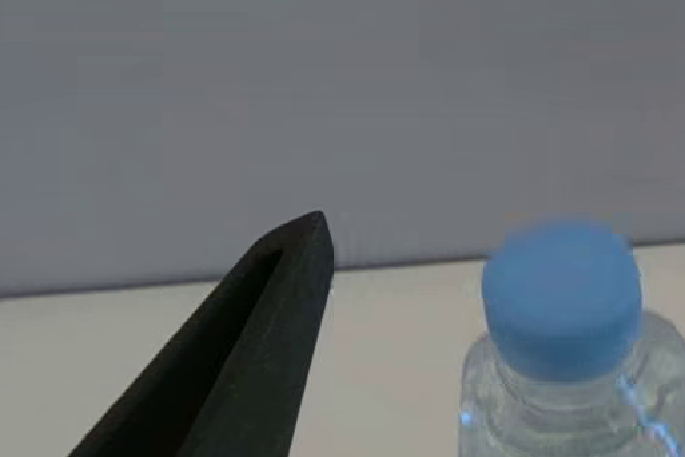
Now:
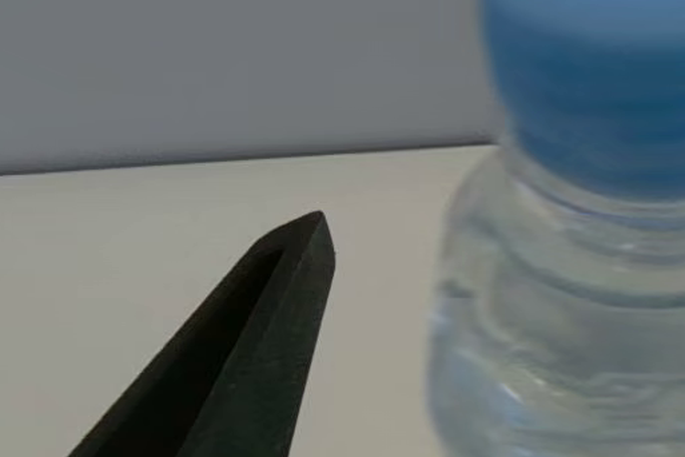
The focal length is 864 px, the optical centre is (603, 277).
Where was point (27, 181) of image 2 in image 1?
[117, 293]
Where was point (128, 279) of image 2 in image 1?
hidden
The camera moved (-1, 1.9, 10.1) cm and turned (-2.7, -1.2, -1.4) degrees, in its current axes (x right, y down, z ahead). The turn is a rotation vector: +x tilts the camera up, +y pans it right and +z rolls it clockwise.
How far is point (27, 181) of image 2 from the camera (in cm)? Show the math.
Same point in image 1: (117, 293)
Lens distortion: too large to triangulate
Depth ≈ 32.8 cm
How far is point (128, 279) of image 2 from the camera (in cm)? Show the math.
Same point in image 1: hidden, so can't triangulate
Depth ≈ 29.2 cm
